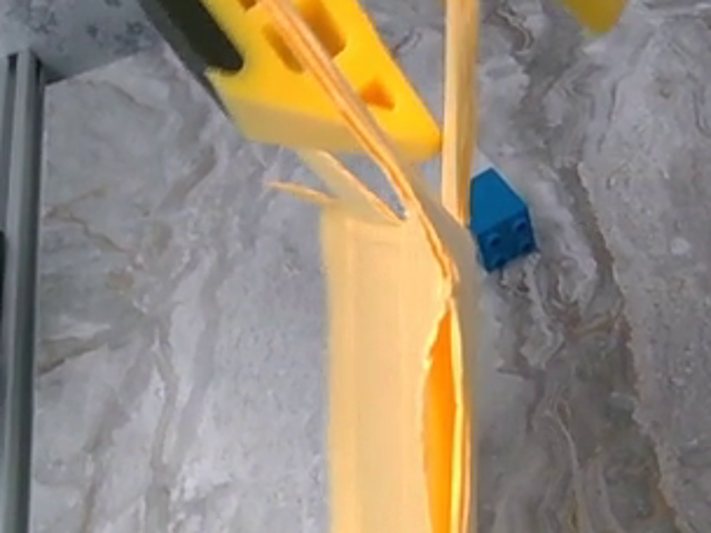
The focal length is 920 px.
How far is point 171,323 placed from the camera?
0.539m

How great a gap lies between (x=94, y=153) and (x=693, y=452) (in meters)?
0.462

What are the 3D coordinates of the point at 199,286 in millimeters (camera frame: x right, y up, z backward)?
(-90, -12, -552)

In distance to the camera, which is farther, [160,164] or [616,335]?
[160,164]

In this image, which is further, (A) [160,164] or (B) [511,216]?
(A) [160,164]

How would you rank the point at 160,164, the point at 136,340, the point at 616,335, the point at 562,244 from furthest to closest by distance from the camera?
the point at 160,164
the point at 136,340
the point at 562,244
the point at 616,335

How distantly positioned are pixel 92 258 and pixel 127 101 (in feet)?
0.506

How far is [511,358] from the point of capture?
0.453 metres

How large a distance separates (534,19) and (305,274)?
0.246m

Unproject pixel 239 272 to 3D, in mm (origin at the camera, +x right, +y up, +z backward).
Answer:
(-67, -4, -550)

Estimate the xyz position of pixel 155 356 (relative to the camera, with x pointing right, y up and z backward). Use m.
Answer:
(-0.111, -0.051, -0.527)

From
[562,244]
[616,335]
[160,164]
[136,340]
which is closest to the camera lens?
[616,335]

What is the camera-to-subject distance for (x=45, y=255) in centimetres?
61.2

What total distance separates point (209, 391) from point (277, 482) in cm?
7.5

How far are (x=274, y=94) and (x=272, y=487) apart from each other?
333mm

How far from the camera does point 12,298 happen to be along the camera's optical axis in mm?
594

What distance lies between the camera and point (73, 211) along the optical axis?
63.4 centimetres

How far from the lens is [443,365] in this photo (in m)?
0.085

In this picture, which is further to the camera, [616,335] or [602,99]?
[602,99]

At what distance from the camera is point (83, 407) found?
51.8 cm

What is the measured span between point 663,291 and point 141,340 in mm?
292

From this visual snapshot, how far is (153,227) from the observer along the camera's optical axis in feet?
1.961

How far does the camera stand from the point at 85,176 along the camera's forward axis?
0.655 metres
